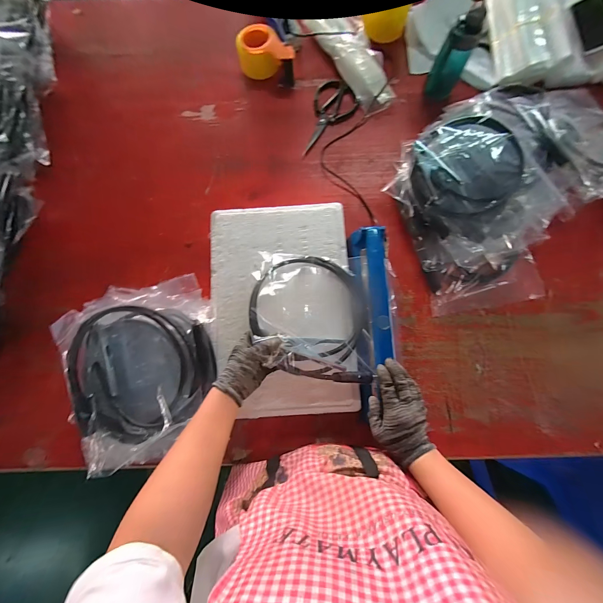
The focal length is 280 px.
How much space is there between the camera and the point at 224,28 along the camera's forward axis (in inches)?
28.83

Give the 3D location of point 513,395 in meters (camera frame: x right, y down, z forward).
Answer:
(0.434, 0.193, 0.578)

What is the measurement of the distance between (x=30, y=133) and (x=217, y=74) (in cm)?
45.9

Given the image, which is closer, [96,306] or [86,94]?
[96,306]

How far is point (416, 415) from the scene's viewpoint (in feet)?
1.433

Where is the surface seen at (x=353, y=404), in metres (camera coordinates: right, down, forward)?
(0.096, 0.191, 0.528)

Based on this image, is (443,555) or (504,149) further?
(504,149)

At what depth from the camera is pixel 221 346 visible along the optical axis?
21.91 inches

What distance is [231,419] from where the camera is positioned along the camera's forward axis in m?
0.406

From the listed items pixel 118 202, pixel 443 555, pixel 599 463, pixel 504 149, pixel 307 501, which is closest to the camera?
pixel 443 555

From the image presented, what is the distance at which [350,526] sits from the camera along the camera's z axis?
279mm

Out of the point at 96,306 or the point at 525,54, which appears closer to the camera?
the point at 96,306

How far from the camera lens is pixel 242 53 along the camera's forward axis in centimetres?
68.4

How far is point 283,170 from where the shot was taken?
681mm

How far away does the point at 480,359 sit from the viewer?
1.963ft

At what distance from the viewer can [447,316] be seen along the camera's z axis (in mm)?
618

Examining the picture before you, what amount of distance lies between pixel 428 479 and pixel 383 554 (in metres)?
0.199

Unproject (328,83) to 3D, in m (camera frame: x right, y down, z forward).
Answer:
(0.069, -0.561, 0.728)

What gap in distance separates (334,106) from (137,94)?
496mm

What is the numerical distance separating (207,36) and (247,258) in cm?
62.6

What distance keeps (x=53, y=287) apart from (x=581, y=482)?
140.5 centimetres

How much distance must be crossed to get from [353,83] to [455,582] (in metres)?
0.899

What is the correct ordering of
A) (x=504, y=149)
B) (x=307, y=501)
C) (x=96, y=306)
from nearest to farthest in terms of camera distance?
1. (x=307, y=501)
2. (x=96, y=306)
3. (x=504, y=149)
